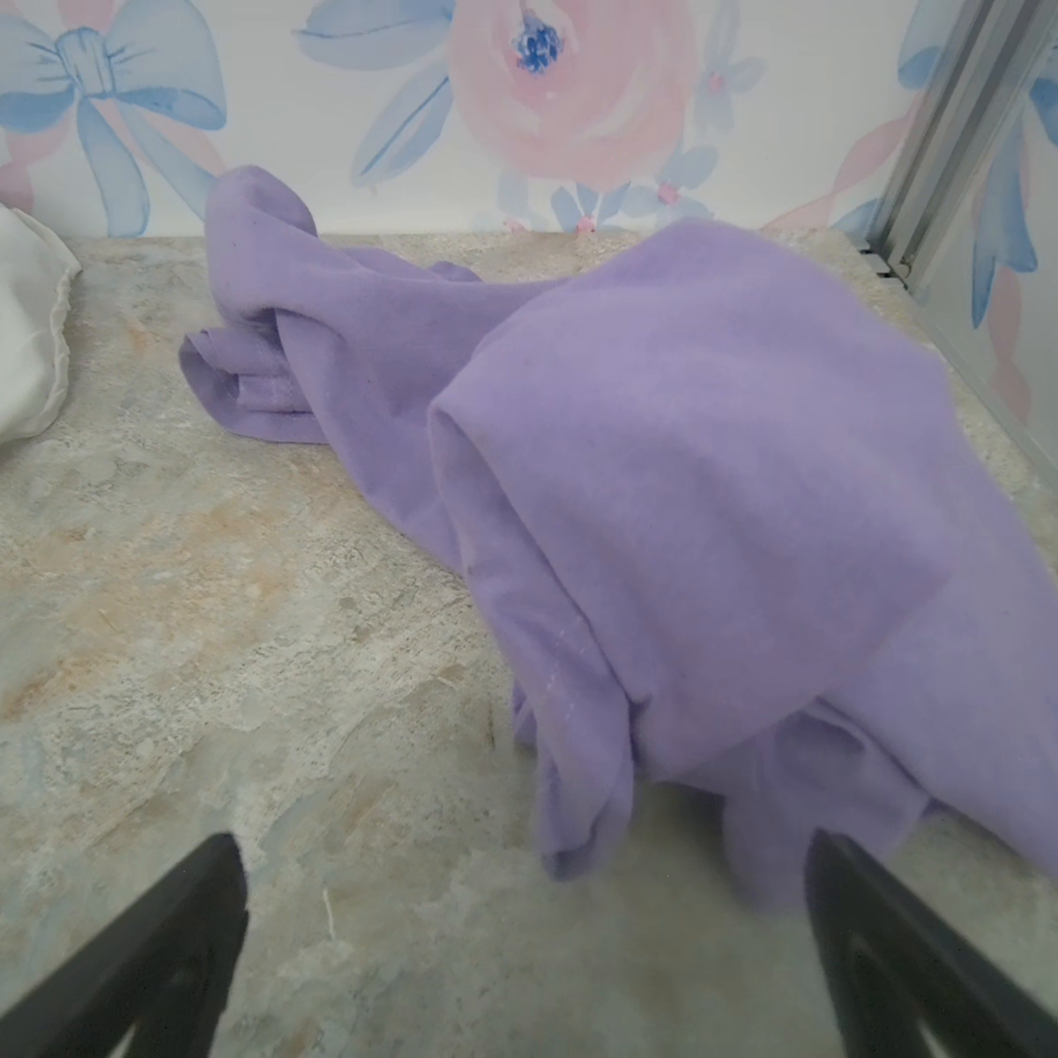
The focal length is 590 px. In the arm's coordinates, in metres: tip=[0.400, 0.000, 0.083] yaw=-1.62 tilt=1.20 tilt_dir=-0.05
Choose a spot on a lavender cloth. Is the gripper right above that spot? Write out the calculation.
Lavender cloth: at (716, 512)
Going straight down, the gripper lands at: (519, 947)
Offset right in the image ≈ 0.035 m
Offset up in the image ≈ 0.050 m
Image right, in the arm's axes = (cos(yaw), sin(yaw)) = (cos(-1.62), sin(-1.62)) = (-0.049, -0.999)
Image up, in the arm's axes = (-sin(yaw), cos(yaw)) = (0.999, -0.049)
Move = offset right · image right + offset up · image up = 0.035 · (-0.049, -0.999) + 0.050 · (0.999, -0.049) = (0.048, -0.037) m
Goal = tip + move = (0.400, 0.000) + (0.048, -0.037) = (0.448, -0.037) m
Length of the move = √(0.048² + (-0.037)²) = 0.061 m
Lined up (within 0.02 m)? 0.061 ≥ 0.02, so no
